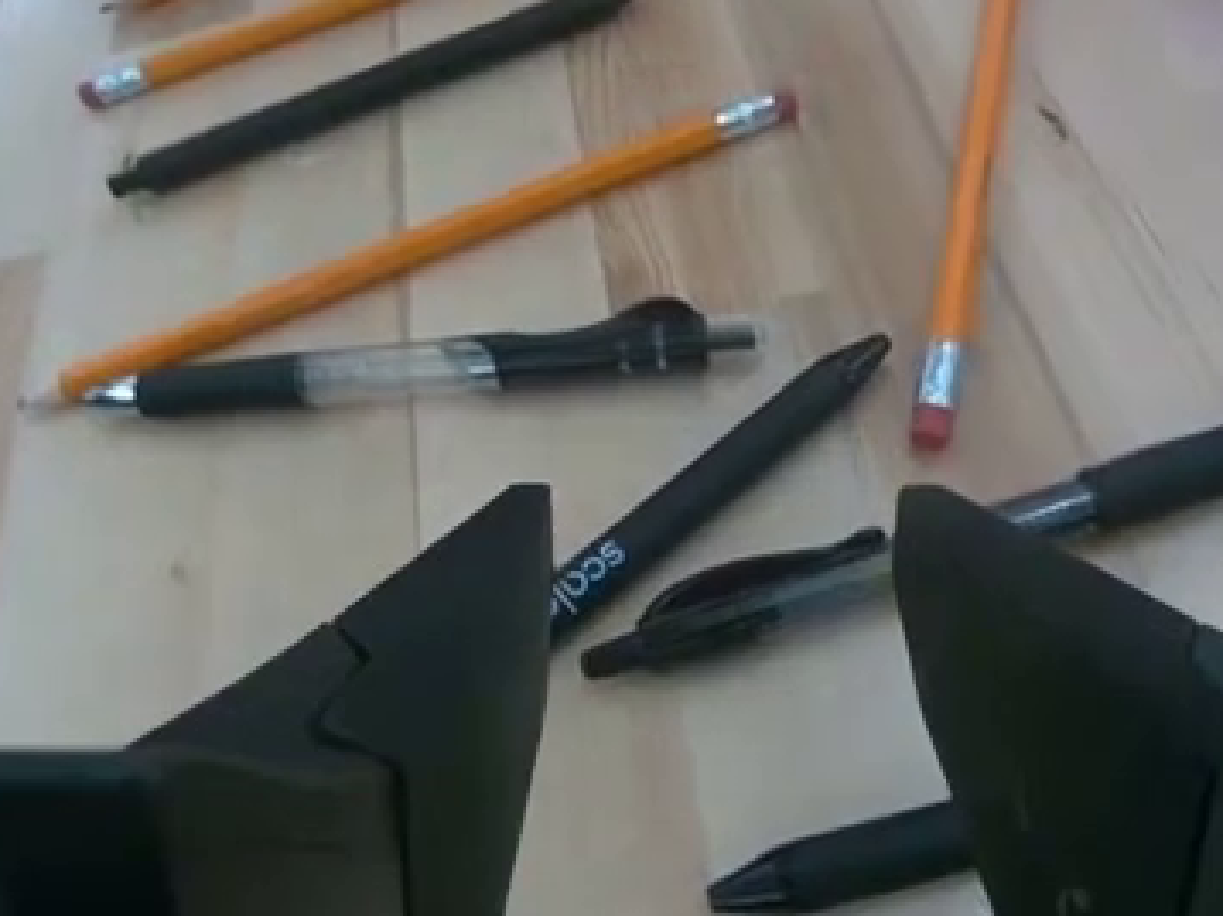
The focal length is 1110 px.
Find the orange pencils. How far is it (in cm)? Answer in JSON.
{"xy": [421, 244], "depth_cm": 24.7}
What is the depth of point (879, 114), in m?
0.248
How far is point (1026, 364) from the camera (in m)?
0.204
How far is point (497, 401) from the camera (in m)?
0.223
